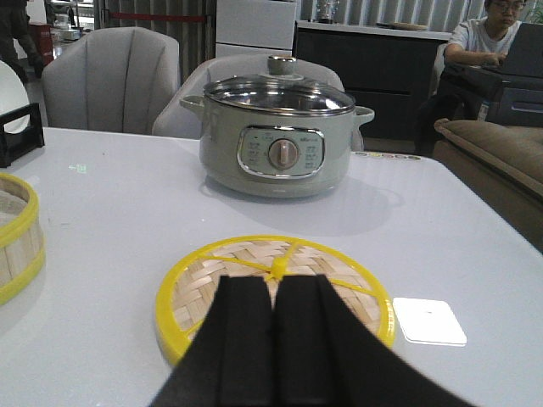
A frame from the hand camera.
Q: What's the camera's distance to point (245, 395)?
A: 7.4 cm
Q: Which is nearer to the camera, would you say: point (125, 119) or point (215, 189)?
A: Point (215, 189)
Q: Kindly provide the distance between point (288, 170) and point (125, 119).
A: 110.9 cm
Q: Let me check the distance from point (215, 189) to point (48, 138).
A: 39.5 cm
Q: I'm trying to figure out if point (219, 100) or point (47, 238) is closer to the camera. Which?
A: Point (47, 238)
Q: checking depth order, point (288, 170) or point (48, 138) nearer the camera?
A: Point (288, 170)
